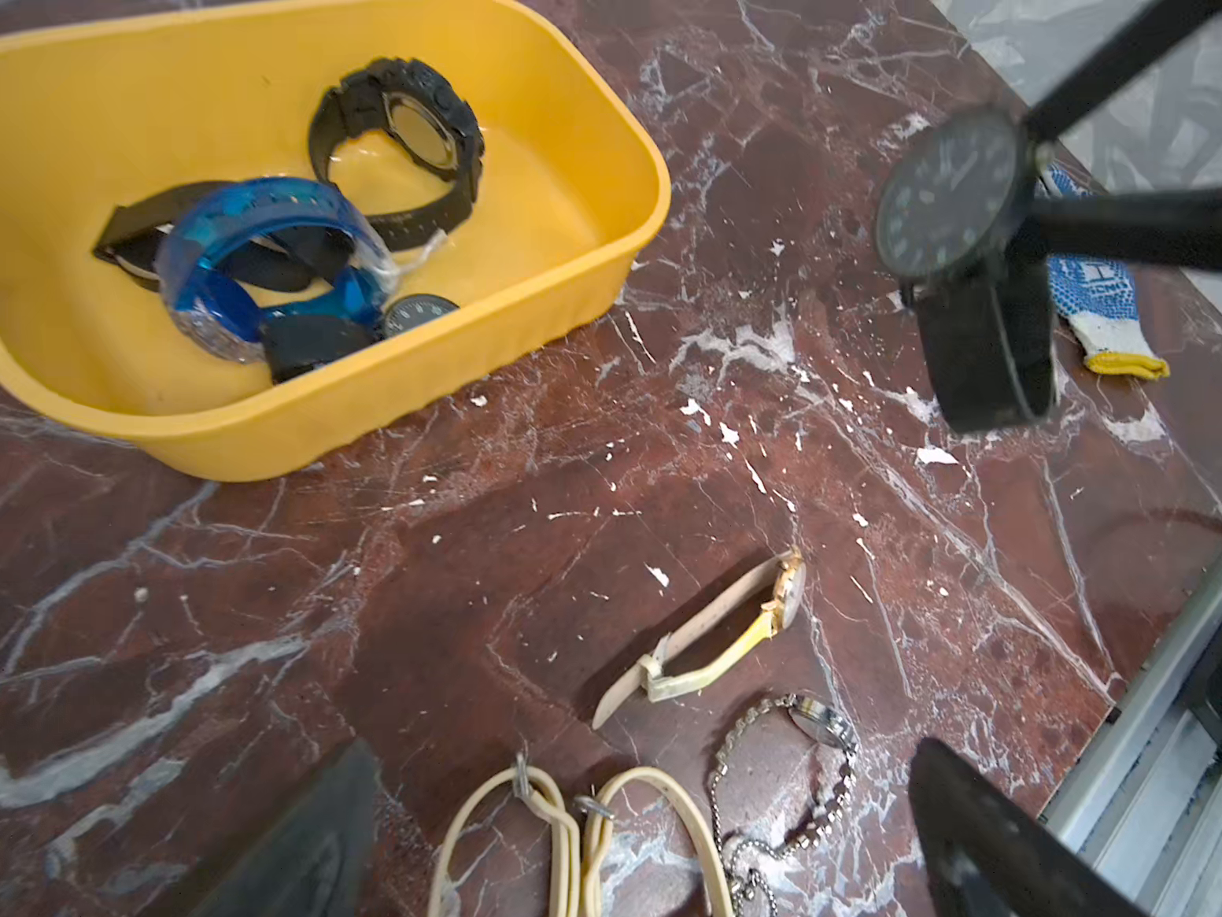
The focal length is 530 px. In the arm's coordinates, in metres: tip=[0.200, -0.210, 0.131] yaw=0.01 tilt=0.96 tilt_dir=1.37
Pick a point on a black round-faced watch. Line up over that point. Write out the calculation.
Black round-faced watch: at (957, 194)
Going straight down, the gripper lands at: (555, 759)
Offset right in the image ≈ 0.070 m
Offset up in the image ≈ 0.118 m
Image right, in the arm's axes = (cos(yaw), sin(yaw)) = (cos(0.01), sin(0.01)) = (1.000, 0.010)
Image up, in the arm's axes = (-sin(yaw), cos(yaw)) = (-0.010, 1.000)
Move = offset right × image right + offset up × image up = 0.070 × (1.000, 0.010) + 0.118 × (-0.010, 1.000) = (0.069, 0.119) m
New position = tip + move = (0.200, -0.210) + (0.069, 0.119) = (0.269, -0.091) m
Distance to move = √(0.069² + 0.119²) = 0.138 m
Lined up to begin with (within 0.02 m)? 0.138 ≥ 0.02, so no
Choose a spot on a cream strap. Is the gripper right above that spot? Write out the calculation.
Cream strap: at (599, 828)
Going straight down, the gripper lands at: (555, 759)
Offset right in the image ≈ 0.015 m
Offset up in the image ≈ -0.020 m
Image right, in the arm's axes = (cos(yaw), sin(yaw)) = (cos(0.01), sin(0.01)) = (1.000, 0.010)
Image up, in the arm's axes = (-sin(yaw), cos(yaw)) = (-0.010, 1.000)
Move = offset right × image right + offset up × image up = 0.015 × (1.000, 0.010) + (-0.020) × (-0.010, 1.000) = (0.015, -0.020) m
New position = tip + move = (0.200, -0.210) + (0.015, -0.020) = (0.215, -0.230) m
Distance to move = √(0.015² + (-0.020)²) = 0.025 m
Lined up (within 0.02 m)? 0.025 ≥ 0.02, so no
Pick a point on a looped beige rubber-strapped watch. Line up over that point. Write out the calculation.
Looped beige rubber-strapped watch: at (784, 568)
Going straight down, the gripper lands at: (555, 759)
Offset right in the image ≈ 0.091 m
Offset up in the image ≈ 0.069 m
Image right, in the arm's axes = (cos(yaw), sin(yaw)) = (cos(0.01), sin(0.01)) = (1.000, 0.010)
Image up, in the arm's axes = (-sin(yaw), cos(yaw)) = (-0.010, 1.000)
Move = offset right × image right + offset up × image up = 0.091 × (1.000, 0.010) + 0.069 × (-0.010, 1.000) = (0.090, 0.070) m
New position = tip + move = (0.200, -0.210) + (0.090, 0.070) = (0.290, -0.140) m
Distance to move = √(0.090² + 0.070²) = 0.114 m
Lined up to begin with (within 0.02 m)? 0.114 ≥ 0.02, so no
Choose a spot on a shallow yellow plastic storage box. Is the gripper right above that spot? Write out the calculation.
Shallow yellow plastic storage box: at (44, 129)
Going straight down, the gripper lands at: (555, 759)
Offset right in the image ≈ -0.208 m
Offset up in the image ≈ 0.197 m
Image right, in the arm's axes = (cos(yaw), sin(yaw)) = (cos(0.01), sin(0.01)) = (1.000, 0.010)
Image up, in the arm's axes = (-sin(yaw), cos(yaw)) = (-0.010, 1.000)
Move = offset right × image right + offset up × image up = -0.208 × (1.000, 0.010) + 0.197 × (-0.010, 1.000) = (-0.210, 0.195) m
New position = tip + move = (0.200, -0.210) + (-0.210, 0.195) = (-0.010, -0.015) m
Distance to move = √((-0.210)² + 0.195²) = 0.287 m
Lined up (within 0.02 m)? 0.287 ≥ 0.02, so no
